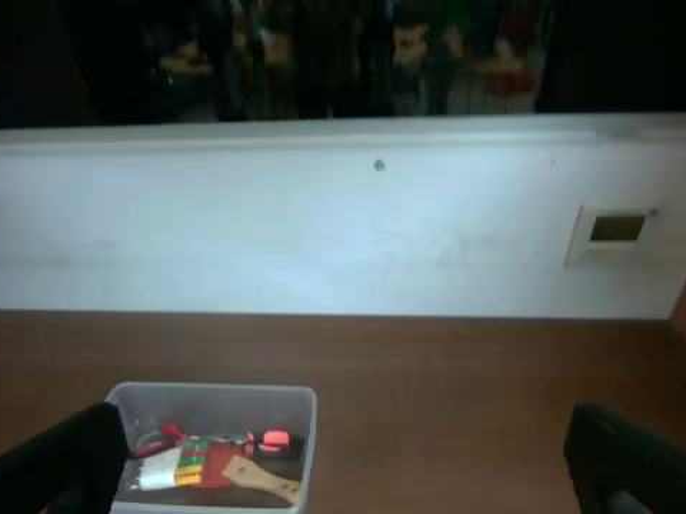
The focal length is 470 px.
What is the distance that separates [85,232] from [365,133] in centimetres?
57.0

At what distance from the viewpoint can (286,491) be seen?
64.8 cm

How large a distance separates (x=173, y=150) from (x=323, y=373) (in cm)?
46.6

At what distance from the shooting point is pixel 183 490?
657mm

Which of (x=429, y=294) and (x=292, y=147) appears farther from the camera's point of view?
(x=429, y=294)

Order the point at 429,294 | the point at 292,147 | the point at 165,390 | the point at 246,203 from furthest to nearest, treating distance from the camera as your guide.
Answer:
1. the point at 429,294
2. the point at 246,203
3. the point at 292,147
4. the point at 165,390

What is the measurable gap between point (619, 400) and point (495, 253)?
316 millimetres

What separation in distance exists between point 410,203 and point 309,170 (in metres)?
0.185

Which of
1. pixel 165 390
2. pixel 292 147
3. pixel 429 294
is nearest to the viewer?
pixel 165 390

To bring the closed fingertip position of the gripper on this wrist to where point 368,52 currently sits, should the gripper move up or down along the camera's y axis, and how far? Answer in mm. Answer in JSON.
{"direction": "up", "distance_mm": 342}

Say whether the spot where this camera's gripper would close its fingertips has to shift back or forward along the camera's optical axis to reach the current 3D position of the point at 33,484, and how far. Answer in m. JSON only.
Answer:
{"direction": "back", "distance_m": 0.026}

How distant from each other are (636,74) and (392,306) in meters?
0.564

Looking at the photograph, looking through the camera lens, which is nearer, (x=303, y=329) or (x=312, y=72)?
(x=312, y=72)

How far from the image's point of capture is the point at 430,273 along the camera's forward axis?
0.892 meters

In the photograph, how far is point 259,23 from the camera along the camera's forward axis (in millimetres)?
678

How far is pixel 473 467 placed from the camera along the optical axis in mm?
681

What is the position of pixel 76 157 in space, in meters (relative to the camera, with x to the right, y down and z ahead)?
(-0.463, -0.173, 0.798)

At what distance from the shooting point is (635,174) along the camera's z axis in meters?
0.759

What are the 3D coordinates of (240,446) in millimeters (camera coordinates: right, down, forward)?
(-155, 288, 704)

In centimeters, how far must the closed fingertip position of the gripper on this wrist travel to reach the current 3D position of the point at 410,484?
64.5

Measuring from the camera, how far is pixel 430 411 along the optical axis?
2.497 ft

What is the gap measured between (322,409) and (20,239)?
682mm

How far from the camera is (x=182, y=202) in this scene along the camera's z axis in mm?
835

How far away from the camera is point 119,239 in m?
0.891

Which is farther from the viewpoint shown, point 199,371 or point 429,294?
point 429,294

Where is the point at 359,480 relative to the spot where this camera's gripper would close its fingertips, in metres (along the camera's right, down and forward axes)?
(0.025, 0.289, 0.575)

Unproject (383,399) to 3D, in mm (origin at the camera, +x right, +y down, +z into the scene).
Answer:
(69, 240, 785)
